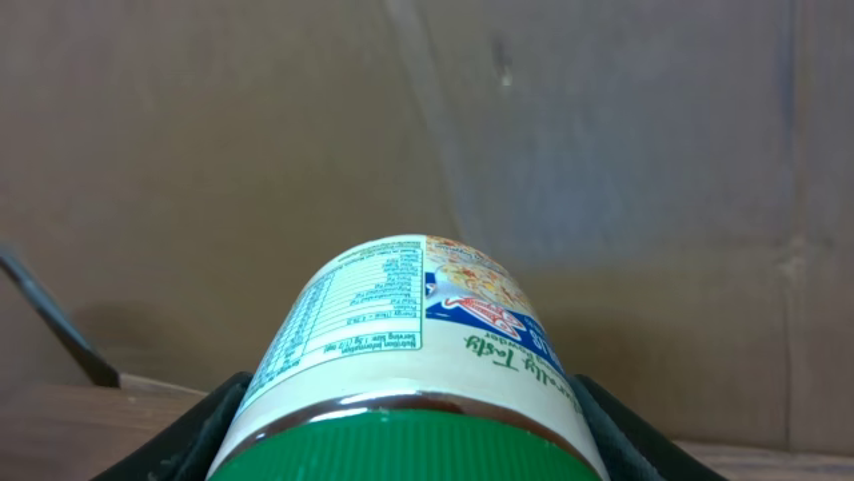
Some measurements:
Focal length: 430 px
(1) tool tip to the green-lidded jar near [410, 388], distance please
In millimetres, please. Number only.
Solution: 32
